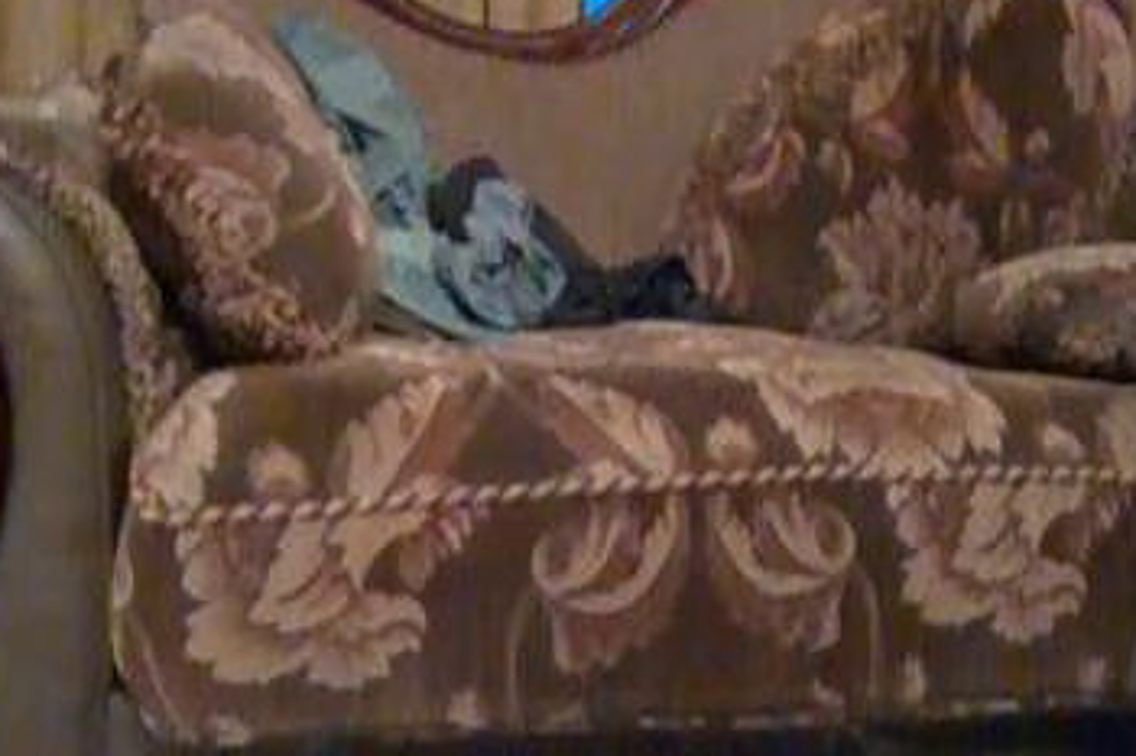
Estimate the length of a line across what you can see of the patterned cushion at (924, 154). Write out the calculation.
True span: about 74.7 cm
Edges: (710, 293), (1124, 25)
Span in the image = sqrt((1124 - 710)^2 + (293 - 25)^2) = 493 px
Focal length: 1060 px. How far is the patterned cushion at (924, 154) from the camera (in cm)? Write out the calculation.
Distance = focal length * true span / span in the image = 1060 * 74.7 / 493 = 160.6 cm
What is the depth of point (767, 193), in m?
1.50
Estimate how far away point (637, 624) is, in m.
0.88
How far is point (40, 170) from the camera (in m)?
0.85
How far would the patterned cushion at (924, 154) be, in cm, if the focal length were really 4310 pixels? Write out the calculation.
Distance = focal length * true span / span in the image = 4310 * 74.7 / 493 = 653.1 cm
